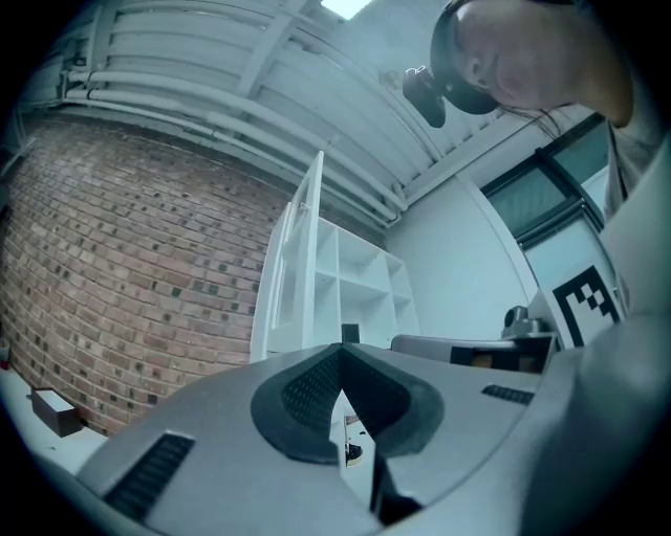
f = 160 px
Point column 221, row 192 sits 32.5 inches from the camera.
The Euclidean distance from the door at column 304, row 252 to point column 388, row 155 measures 65.3 inches.
The door at column 304, row 252 appears at a camera distance of 11.9 inches.
Of the pair point column 238, row 246 and point column 415, row 160, the one farther out is point column 415, row 160.
In terms of distance to the camera, between point column 457, row 170 and point column 255, row 227 the larger belongs to point column 457, row 170.
In this image, the depth of point column 254, row 155 is roughly 41.5 inches.
The distance between the lens and point column 388, row 155 is 54.4 inches.
From point column 254, row 155 to point column 457, row 170 it is 75.5 inches.
